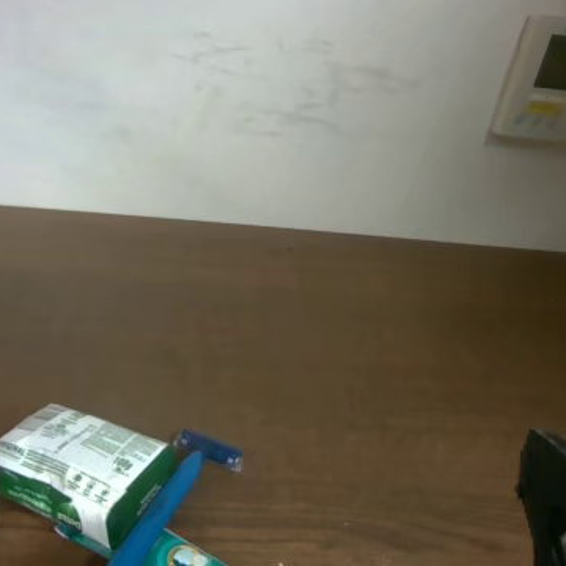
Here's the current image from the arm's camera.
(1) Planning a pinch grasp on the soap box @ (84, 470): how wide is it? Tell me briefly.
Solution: Roughly 54 millimetres.
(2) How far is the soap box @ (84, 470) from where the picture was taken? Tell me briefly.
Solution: Roughly 247 millimetres from the viewpoint.
